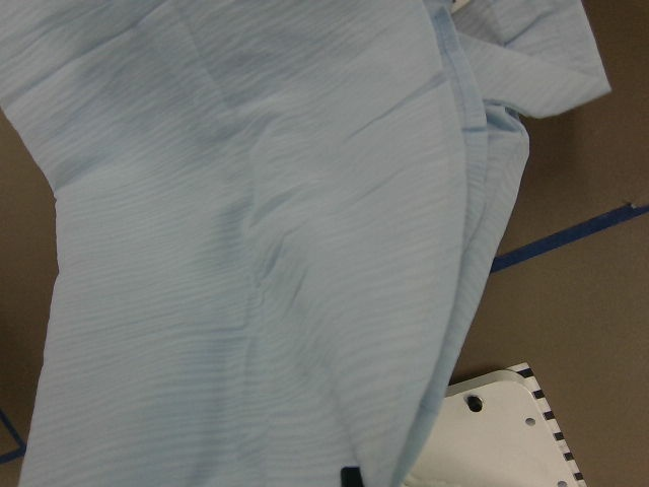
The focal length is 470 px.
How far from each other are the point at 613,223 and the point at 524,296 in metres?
0.073

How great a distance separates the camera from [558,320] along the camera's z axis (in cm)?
32.9

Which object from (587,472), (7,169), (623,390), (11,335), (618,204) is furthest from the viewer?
(11,335)

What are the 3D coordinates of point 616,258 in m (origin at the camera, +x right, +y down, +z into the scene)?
(0.192, 0.011, 0.309)

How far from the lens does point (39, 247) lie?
0.410 meters

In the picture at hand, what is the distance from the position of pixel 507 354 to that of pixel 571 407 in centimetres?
6.1

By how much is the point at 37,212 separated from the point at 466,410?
1.269ft

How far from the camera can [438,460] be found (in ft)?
1.227

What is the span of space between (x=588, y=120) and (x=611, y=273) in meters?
0.103

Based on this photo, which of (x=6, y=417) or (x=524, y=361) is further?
(x=6, y=417)

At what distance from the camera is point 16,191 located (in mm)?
396

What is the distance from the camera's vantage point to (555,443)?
0.351m

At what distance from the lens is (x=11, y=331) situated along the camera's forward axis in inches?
17.70

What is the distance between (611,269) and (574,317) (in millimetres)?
41

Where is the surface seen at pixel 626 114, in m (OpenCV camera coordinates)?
(0.183, -0.078, 0.285)

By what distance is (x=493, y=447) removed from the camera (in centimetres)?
36.1

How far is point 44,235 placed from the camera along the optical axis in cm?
40.4

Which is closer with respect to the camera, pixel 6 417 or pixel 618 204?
pixel 618 204

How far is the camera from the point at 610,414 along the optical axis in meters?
0.339

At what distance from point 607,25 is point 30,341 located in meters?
0.530

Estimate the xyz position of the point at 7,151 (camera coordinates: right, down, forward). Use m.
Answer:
(-0.261, -0.074, 0.383)

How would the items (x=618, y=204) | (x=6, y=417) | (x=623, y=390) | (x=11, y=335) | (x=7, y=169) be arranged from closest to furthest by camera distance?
1. (x=618, y=204)
2. (x=623, y=390)
3. (x=7, y=169)
4. (x=11, y=335)
5. (x=6, y=417)

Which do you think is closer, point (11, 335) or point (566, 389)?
point (566, 389)
